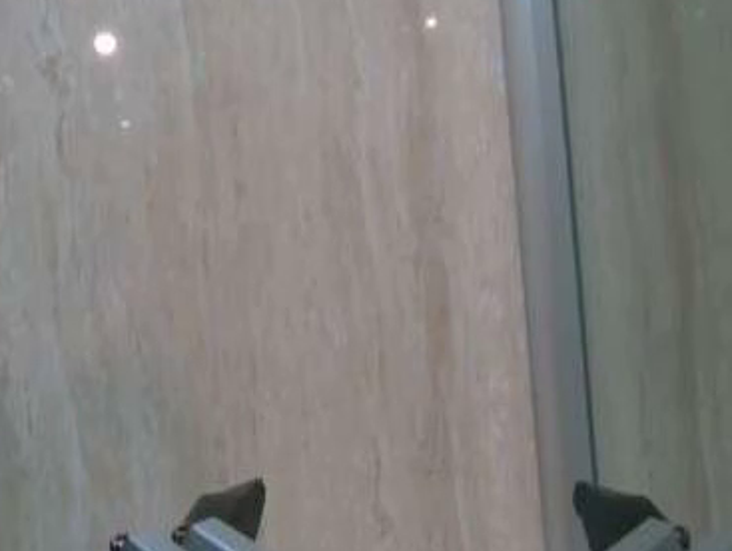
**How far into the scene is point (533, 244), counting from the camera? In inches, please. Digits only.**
21.2

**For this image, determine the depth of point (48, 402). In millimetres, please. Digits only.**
440

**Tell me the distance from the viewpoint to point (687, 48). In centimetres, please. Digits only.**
60.3

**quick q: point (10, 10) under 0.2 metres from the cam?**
No

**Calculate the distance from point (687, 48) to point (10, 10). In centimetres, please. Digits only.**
56.7

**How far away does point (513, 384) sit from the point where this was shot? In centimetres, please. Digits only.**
54.2

